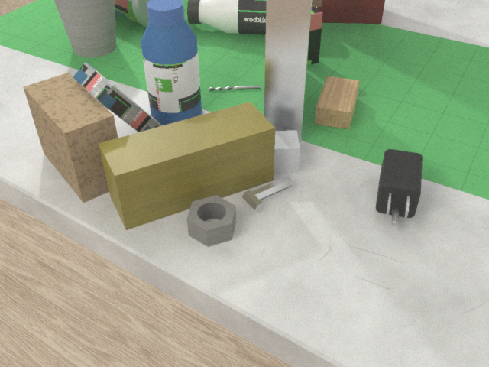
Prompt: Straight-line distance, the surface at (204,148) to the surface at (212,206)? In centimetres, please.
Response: 4

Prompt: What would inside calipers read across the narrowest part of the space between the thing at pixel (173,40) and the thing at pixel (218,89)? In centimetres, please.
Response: 2

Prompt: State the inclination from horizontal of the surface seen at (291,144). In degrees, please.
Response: 0

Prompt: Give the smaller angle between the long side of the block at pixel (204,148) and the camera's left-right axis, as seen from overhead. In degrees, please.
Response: 27

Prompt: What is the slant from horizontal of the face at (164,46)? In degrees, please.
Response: 62

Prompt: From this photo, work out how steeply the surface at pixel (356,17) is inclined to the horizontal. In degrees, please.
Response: 90

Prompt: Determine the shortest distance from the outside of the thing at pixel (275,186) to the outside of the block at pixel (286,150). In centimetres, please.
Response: 1

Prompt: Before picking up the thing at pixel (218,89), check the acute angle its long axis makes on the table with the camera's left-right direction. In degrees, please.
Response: 5

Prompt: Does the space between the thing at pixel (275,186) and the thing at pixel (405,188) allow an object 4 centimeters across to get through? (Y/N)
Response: Y

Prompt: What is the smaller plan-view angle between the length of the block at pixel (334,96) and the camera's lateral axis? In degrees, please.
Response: 74

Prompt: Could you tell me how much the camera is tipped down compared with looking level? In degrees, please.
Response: 40

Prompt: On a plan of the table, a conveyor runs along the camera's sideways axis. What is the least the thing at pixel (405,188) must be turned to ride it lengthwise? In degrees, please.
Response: 74

